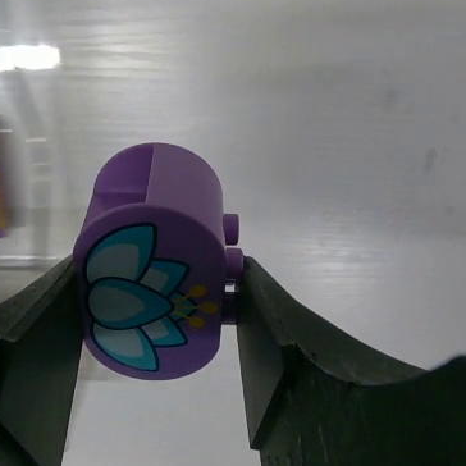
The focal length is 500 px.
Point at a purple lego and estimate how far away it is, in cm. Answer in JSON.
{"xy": [156, 264], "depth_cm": 12.4}
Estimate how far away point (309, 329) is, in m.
0.090
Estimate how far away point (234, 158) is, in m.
0.250
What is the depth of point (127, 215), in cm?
11.7
